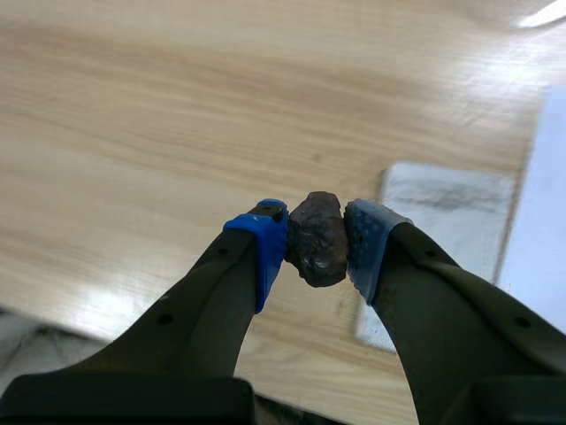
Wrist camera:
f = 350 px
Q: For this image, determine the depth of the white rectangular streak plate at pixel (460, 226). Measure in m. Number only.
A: 0.177
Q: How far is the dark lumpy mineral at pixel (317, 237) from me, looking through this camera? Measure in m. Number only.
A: 0.127
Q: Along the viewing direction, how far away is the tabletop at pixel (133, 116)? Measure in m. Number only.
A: 0.227
